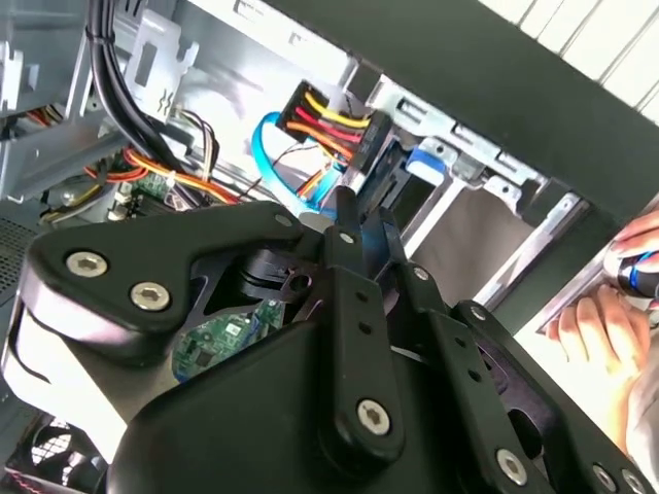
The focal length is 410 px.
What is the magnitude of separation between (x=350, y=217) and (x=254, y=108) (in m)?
0.220

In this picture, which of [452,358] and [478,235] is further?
[478,235]

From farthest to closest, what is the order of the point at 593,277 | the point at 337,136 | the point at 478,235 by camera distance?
the point at 593,277, the point at 478,235, the point at 337,136

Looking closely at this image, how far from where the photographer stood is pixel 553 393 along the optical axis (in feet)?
0.316

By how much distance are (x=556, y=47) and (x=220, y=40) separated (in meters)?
0.247

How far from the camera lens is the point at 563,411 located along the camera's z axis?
0.091 meters

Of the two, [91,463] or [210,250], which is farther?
[91,463]

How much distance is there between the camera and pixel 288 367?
7.4 centimetres

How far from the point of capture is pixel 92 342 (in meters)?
0.067

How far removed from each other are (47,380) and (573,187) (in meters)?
0.181

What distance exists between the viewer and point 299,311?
111mm

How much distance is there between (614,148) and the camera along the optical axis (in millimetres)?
155

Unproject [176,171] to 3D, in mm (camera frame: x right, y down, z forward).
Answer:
(-92, -45, 247)

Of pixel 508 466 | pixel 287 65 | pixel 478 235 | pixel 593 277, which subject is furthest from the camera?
pixel 593 277

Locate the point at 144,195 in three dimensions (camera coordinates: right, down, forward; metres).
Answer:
(-0.155, -0.042, 0.341)

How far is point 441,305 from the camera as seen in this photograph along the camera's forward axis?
11.5 cm

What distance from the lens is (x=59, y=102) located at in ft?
0.945

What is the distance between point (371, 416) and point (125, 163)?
1.020 feet

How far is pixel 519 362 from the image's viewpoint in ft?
0.345

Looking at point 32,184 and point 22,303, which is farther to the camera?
point 32,184

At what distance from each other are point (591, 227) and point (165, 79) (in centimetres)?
25.4

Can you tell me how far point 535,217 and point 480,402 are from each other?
4.85 inches

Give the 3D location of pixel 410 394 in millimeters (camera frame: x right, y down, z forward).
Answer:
(16, 30, 82)
